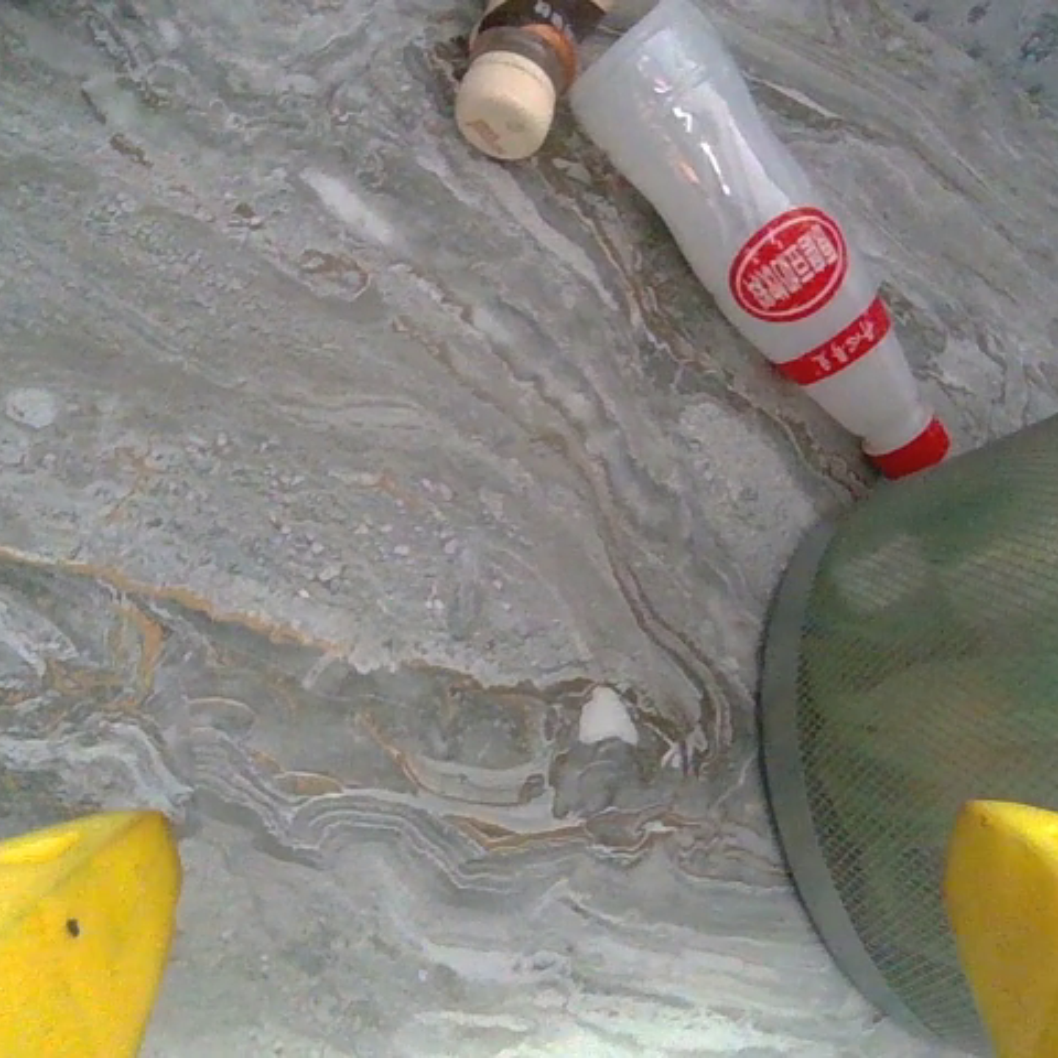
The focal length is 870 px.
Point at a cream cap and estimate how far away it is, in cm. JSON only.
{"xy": [505, 98], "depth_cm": 28.1}
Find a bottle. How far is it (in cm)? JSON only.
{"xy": [662, 100], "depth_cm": 29.1}
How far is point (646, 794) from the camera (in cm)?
26.9
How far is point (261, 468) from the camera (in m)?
0.235
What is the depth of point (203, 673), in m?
0.213
